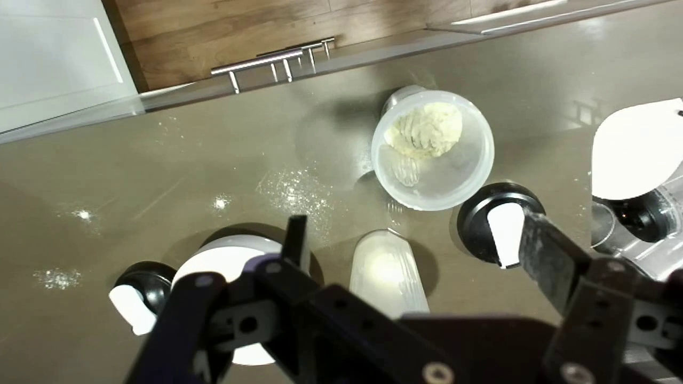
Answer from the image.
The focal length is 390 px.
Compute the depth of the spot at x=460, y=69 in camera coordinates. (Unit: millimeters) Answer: About 395 mm.
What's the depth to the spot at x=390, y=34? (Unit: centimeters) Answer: About 125.1 cm.
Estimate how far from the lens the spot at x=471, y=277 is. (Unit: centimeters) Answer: About 49.2 cm.
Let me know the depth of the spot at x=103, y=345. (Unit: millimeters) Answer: About 572 mm.
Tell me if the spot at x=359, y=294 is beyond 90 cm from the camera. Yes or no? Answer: No.
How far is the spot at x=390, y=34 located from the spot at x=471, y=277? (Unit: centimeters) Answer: About 97.5 cm.
